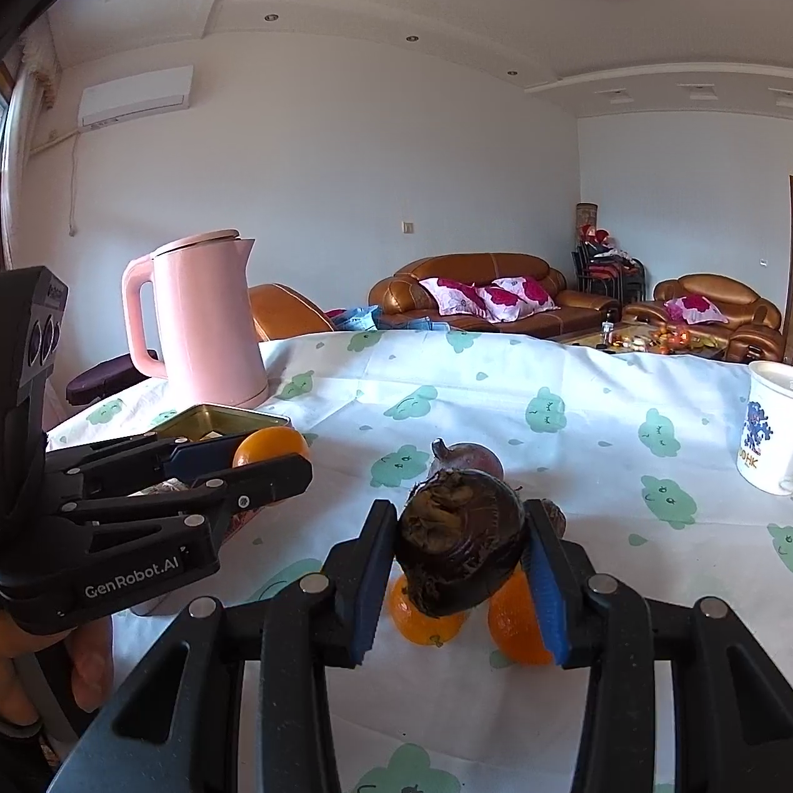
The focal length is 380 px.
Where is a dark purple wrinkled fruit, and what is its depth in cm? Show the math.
Pixel: (462, 455)
Edges: (434, 457), (499, 460)
Size in the image = √((499 - 434)² + (460 - 457)²) = 65 px
Actual size ≈ 4.3 cm
Distance = focal length × actual size / size in the image = 380 × 4.3 / 65 = 25.1 cm
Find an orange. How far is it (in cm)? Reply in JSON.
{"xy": [423, 630], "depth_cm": 15.5}
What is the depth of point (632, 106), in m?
2.95
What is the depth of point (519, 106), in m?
3.08
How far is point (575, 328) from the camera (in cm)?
292.9
